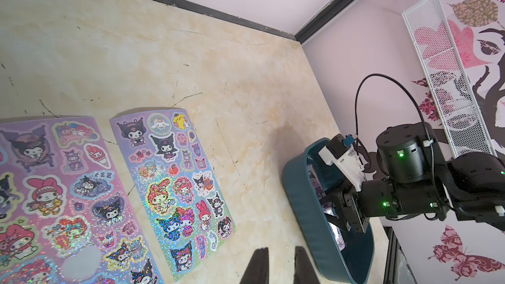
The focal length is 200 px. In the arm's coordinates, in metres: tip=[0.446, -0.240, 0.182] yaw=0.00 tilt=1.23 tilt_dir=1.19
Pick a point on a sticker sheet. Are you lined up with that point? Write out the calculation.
Sticker sheet: at (72, 274)
Where the gripper would land if lowered vertically: (152, 275)
Gap right in the picture ~ -0.057 m
Gap up in the picture ~ -0.001 m
Picture right, in the arm's axes = (cos(yaw), sin(yaw)) = (cos(0.00), sin(0.00)) = (1.000, 0.000)
Picture up, in the arm's axes = (-sin(yaw), cos(yaw)) = (0.000, 1.000)
Move = gap right * picture right + gap up * picture up = -0.057 * (1.000, 0.000) + (-0.001) * (0.000, 1.000) = (-0.057, -0.001) m
New position = tip + move = (0.446, -0.240) + (-0.057, -0.001) = (0.389, -0.241) m
Length of the move = sqrt((-0.057)**2 + (-0.001)**2) = 0.057 m
Lined up (within 0.02 m)? 0.057 >= 0.02, so no
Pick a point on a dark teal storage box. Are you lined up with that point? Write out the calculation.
Dark teal storage box: at (344, 266)
Where the gripper would land if lowered vertically: (152, 275)
Gap right in the picture ~ 0.261 m
Gap up in the picture ~ 0.018 m
Picture right, in the arm's axes = (cos(yaw), sin(yaw)) = (cos(0.00), sin(0.00)) = (1.000, 0.000)
Picture up, in the arm's axes = (-sin(yaw), cos(yaw)) = (0.000, 1.000)
Move = gap right * picture right + gap up * picture up = 0.261 * (1.000, 0.000) + 0.018 * (0.000, 1.000) = (0.261, 0.018) m
New position = tip + move = (0.446, -0.240) + (0.261, 0.018) = (0.707, -0.222) m
Length of the move = sqrt(0.261**2 + 0.018**2) = 0.262 m
Lined up (within 0.02 m)? 0.262 >= 0.02, so no
